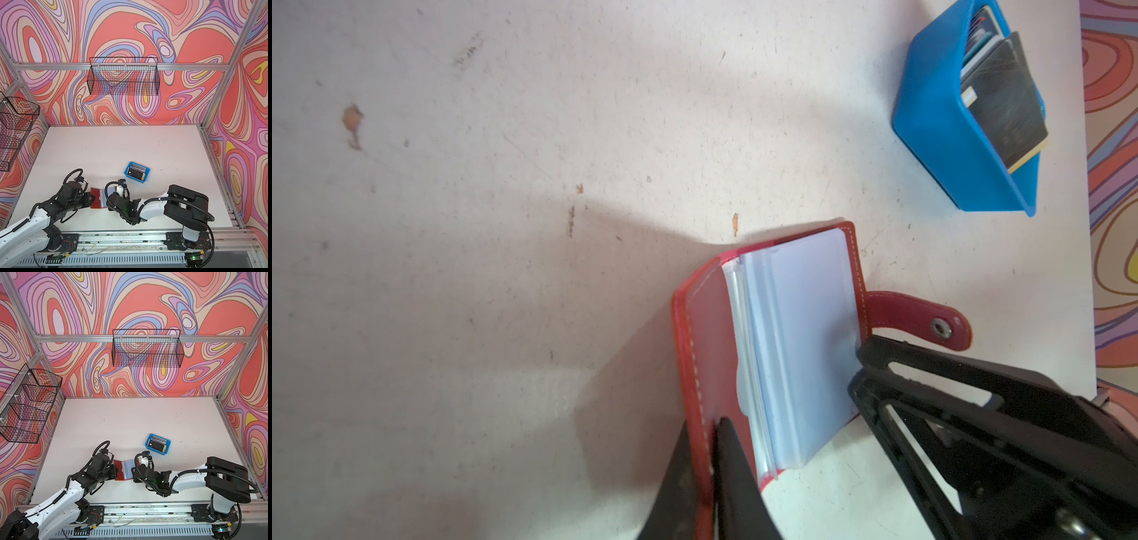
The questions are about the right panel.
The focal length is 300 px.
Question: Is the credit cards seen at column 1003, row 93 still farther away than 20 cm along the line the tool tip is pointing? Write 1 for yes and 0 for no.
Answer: 0

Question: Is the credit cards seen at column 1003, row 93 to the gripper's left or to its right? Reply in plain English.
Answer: From the hand's current position, the credit cards seen at column 1003, row 93 is to the right.

